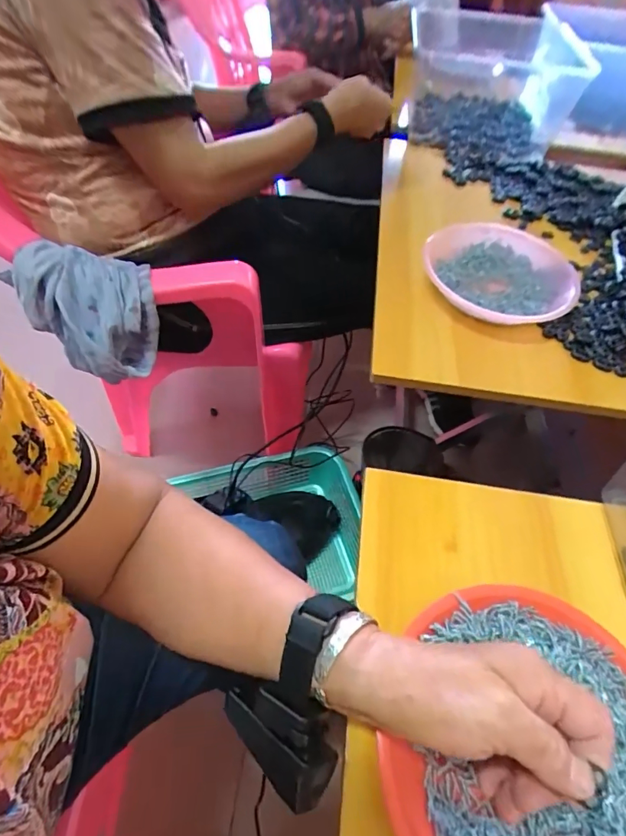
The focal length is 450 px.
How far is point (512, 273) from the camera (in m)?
0.55
